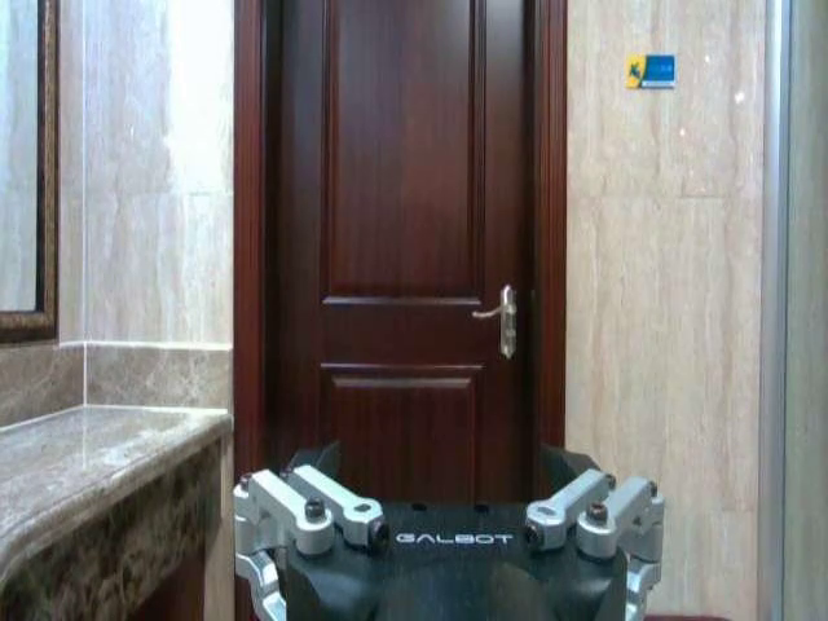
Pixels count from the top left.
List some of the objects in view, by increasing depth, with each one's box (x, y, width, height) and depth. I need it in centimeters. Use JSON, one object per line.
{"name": "framed mirror", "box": [0, 0, 58, 343], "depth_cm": 94.4}
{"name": "blue and yellow sign", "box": [626, 54, 49, 35], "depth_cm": 108.8}
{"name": "metal door handle", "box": [472, 285, 46, 73], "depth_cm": 115.0}
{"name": "dark red wooden door", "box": [265, 0, 267, 501], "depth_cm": 116.7}

